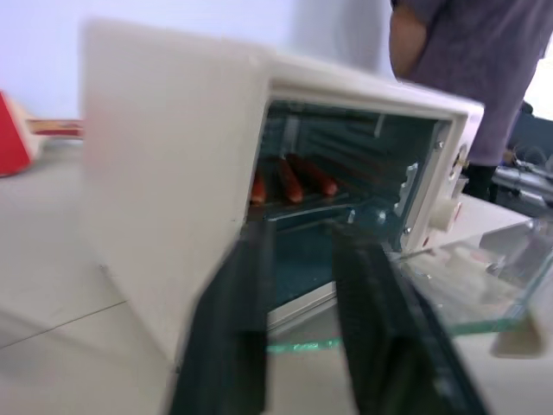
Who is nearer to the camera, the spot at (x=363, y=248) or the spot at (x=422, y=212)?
The spot at (x=363, y=248), by the look of it.

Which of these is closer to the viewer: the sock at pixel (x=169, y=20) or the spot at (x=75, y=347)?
This photo doesn't show any sock.

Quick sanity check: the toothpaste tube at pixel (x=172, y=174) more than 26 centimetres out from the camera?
The camera can't see the toothpaste tube from here.

